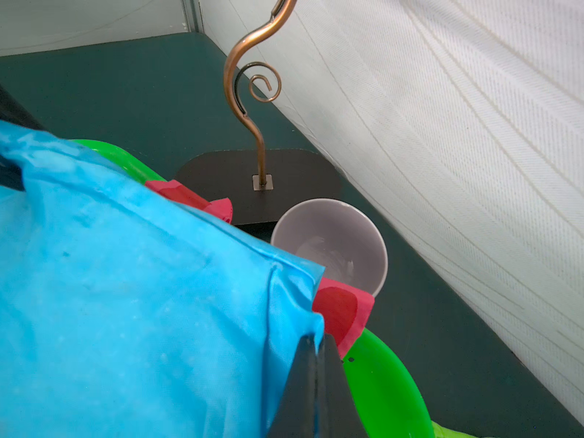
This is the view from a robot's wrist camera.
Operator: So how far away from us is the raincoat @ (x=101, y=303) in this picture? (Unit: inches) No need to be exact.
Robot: Its depth is about 5 in.
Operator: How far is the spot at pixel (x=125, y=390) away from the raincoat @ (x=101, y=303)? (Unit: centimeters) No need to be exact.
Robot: Roughly 4 cm.
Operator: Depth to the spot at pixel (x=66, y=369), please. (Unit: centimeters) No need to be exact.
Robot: Approximately 11 cm.
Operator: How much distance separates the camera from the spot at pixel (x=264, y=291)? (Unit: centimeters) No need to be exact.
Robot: The depth is 10 cm.
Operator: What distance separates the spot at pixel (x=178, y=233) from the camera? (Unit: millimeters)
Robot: Roughly 116 mm from the viewpoint.
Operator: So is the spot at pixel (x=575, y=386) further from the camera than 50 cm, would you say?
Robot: no
